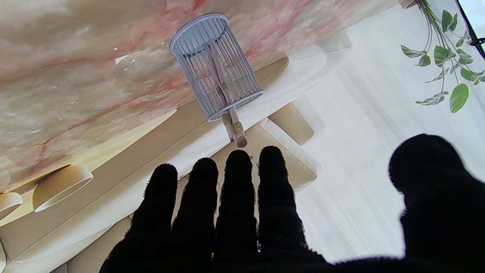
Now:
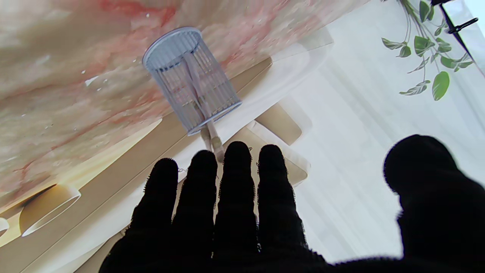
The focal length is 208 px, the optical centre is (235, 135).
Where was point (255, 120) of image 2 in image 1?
[268, 117]
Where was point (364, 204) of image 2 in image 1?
[372, 211]
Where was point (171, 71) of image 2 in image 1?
[195, 58]
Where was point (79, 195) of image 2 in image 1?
[91, 176]
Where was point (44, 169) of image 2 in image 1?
[62, 147]
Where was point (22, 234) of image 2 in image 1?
[34, 210]
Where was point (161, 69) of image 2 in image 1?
[186, 55]
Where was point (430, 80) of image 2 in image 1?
[448, 91]
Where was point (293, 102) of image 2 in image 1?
[307, 102]
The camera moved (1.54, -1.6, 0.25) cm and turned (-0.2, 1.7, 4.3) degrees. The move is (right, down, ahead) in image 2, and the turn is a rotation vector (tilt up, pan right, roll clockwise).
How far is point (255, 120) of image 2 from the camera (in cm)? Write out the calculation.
Same point in image 1: (268, 117)
Lens distortion: small
Without the rotation = (268, 117) rotated by (0.2, -1.7, -4.3) degrees = (260, 114)
Shift in y = 114 - 120 = -6 px, too small to triangulate
Depth by eye ~ 60.1 cm
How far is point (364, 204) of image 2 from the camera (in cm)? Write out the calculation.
Same point in image 1: (372, 211)
Lens distortion: small
Without the rotation = (372, 211) rotated by (0.2, -1.7, -4.3) degrees = (368, 199)
Shift in y = 199 - 204 = -5 px, too small to triangulate
Depth by eye ~ 61.6 cm
